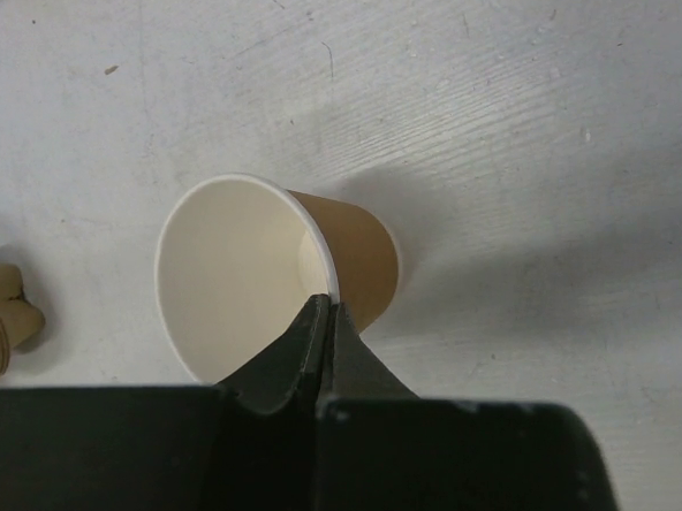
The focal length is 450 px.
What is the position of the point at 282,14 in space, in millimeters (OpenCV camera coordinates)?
(-30, -127, 237)

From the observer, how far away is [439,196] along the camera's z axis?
22.3cm

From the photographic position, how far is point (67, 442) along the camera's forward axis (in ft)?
0.101

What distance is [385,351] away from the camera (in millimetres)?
254

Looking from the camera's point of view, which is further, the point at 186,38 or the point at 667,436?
the point at 186,38

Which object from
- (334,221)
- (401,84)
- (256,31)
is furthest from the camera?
(256,31)

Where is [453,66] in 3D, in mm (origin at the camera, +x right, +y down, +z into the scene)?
(52, -87, 208)

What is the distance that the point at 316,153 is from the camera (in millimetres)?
246

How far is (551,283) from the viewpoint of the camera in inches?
8.27

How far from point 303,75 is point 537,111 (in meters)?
0.118

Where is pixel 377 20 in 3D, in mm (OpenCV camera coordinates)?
(18, -114, 218)

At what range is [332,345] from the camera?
0.102 meters

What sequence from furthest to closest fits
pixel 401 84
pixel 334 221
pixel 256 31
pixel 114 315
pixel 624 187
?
1. pixel 114 315
2. pixel 256 31
3. pixel 401 84
4. pixel 624 187
5. pixel 334 221

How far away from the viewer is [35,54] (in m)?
0.318

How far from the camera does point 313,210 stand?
0.159m

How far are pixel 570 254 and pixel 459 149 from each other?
7.1 centimetres

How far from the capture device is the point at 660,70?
0.578ft

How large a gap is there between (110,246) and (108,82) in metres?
0.114

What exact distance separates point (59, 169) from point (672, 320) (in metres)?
0.390

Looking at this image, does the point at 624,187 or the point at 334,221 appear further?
the point at 624,187

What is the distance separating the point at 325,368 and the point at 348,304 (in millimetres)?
69

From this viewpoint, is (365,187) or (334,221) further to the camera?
(365,187)

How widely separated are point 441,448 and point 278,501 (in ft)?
0.128
